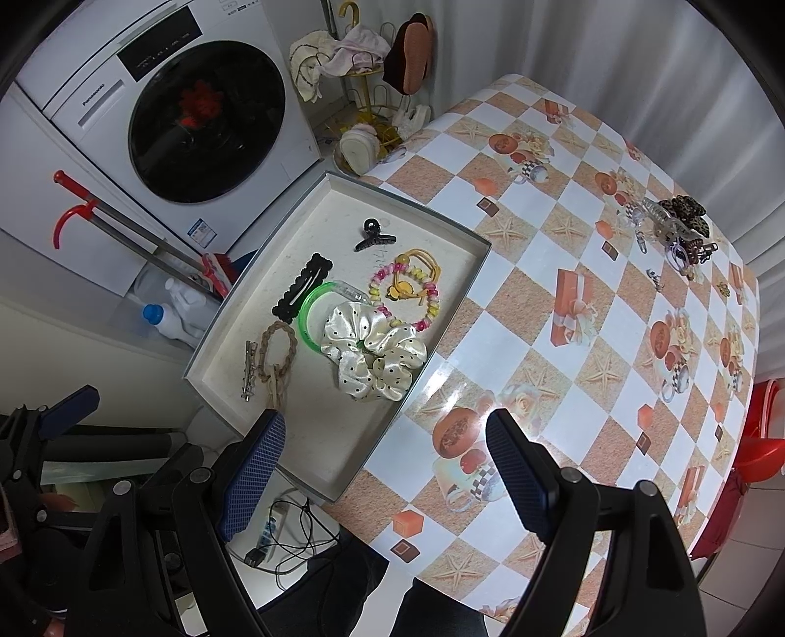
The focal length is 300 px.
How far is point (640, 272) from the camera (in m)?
0.298
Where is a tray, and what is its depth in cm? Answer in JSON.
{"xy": [333, 432], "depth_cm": 28.6}
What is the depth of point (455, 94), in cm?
69.6
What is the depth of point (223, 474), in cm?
7.4
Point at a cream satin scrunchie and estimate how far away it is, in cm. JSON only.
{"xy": [374, 356], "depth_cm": 27.3}
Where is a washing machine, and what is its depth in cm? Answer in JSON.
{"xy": [189, 134], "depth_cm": 53.8}
